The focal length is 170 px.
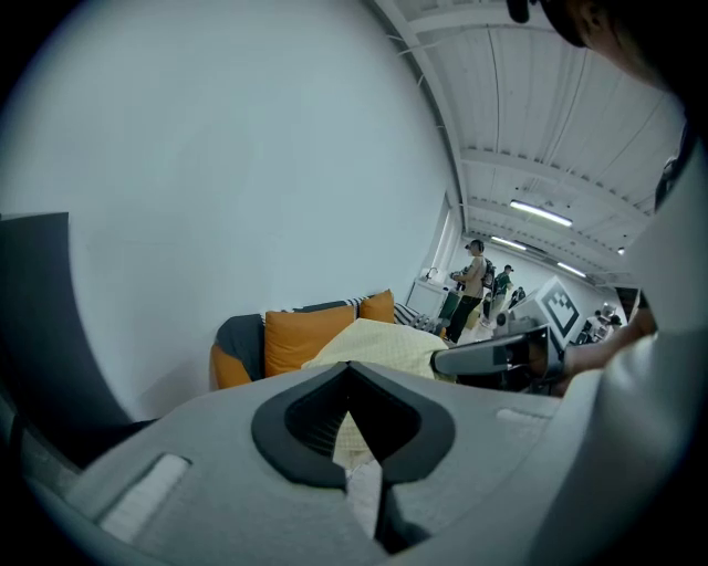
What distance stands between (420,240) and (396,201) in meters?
0.94

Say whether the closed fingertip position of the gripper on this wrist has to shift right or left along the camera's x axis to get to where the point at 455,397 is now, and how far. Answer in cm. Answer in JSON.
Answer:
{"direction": "right", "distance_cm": 3.4}

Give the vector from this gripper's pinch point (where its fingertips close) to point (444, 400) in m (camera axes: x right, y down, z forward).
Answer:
(0.029, -0.006, -0.058)

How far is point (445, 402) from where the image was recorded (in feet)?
0.17

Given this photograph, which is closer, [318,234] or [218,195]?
[218,195]

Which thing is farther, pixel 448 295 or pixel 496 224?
pixel 496 224

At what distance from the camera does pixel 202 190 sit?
1.315 feet

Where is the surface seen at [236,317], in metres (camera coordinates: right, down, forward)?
(-0.483, 0.163, 0.629)

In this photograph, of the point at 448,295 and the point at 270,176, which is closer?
the point at 270,176

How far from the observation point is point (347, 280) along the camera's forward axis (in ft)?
3.81

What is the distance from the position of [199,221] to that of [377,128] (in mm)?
1120

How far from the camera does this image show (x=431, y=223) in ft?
7.30

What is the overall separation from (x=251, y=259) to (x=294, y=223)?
247 mm

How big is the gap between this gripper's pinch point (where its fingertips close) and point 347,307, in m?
0.89

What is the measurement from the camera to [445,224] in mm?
3556

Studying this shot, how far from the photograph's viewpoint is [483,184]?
2480mm

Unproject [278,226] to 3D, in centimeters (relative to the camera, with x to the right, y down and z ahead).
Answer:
(-30.3, -22.9, 66.7)

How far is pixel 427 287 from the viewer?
2298 mm

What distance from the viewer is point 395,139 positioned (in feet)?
3.34

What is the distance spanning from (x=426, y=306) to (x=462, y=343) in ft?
3.53

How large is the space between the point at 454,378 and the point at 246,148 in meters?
0.80

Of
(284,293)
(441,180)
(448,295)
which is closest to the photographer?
(284,293)

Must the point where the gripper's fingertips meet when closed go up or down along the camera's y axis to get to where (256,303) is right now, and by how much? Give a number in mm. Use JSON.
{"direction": "down", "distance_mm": 55}

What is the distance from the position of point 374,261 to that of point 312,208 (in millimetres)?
727

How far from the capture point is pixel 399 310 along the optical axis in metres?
1.70

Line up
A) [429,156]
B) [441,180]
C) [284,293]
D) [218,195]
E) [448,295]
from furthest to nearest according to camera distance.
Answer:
1. [448,295]
2. [441,180]
3. [429,156]
4. [284,293]
5. [218,195]

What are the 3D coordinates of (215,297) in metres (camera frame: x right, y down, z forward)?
(-0.523, 0.072, 0.551)
